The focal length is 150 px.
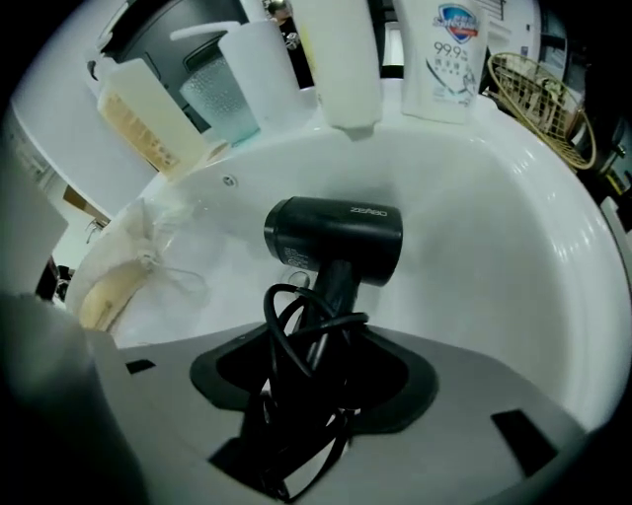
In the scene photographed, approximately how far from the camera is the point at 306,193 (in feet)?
0.537

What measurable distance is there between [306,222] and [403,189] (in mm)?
102

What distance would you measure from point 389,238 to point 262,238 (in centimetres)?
20.0

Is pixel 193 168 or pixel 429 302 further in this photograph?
pixel 193 168

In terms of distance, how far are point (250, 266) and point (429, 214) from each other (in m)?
0.262

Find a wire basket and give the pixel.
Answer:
[538, 93]

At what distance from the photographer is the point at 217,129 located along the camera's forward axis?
134 millimetres

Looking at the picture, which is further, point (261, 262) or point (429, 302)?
point (261, 262)

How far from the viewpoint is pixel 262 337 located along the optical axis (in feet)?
0.274

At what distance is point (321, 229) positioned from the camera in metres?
0.109

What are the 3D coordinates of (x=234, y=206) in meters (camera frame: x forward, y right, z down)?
(0.212, -0.126, -0.070)

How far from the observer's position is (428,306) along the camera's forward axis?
0.152 metres

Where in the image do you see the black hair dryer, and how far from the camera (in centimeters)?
[334,237], 10.7 centimeters

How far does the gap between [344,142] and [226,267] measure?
0.261 metres

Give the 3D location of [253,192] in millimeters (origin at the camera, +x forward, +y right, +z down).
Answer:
(183, -82, -78)

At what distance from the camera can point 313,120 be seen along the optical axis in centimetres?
12.1

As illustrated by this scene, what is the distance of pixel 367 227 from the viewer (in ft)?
0.339

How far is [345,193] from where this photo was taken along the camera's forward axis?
0.493ft

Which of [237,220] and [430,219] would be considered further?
[237,220]
